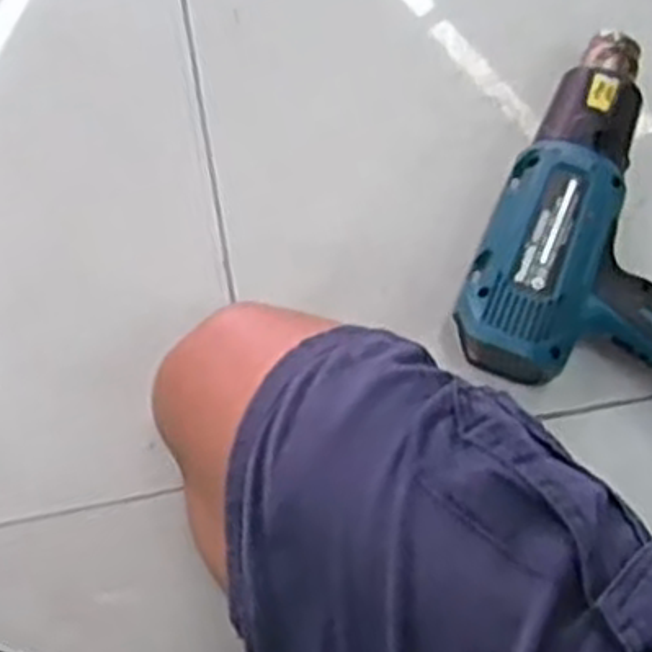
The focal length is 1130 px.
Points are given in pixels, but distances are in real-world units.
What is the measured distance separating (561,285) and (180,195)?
0.854ft

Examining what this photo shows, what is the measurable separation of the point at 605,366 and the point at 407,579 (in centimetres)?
28.2

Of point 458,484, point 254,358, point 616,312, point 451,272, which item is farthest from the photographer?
point 451,272

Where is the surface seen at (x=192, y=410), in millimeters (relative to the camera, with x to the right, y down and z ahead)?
(-71, 45, 612)

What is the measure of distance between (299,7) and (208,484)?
1.172 feet

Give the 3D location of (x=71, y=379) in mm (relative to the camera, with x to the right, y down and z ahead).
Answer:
(-160, 33, 728)

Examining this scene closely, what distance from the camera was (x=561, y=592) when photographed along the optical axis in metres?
0.456

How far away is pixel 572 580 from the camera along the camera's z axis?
1.503ft

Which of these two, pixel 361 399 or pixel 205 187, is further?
pixel 205 187

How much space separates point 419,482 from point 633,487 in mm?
264

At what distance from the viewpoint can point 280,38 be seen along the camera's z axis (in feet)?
2.550

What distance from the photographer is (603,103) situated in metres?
0.683

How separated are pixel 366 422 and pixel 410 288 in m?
0.220

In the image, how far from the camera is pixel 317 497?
523 millimetres

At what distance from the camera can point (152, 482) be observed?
0.723m

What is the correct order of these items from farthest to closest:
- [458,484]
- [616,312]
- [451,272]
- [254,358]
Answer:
[451,272]
[616,312]
[254,358]
[458,484]

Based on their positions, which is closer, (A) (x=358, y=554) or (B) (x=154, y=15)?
(A) (x=358, y=554)

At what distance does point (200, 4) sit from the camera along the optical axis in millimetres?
772

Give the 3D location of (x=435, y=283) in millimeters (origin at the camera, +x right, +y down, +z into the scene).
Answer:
(72, -28, 734)

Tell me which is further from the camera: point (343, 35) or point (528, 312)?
point (343, 35)

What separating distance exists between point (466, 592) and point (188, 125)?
0.408 meters

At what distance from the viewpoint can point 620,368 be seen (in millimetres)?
710

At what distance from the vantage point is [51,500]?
716mm
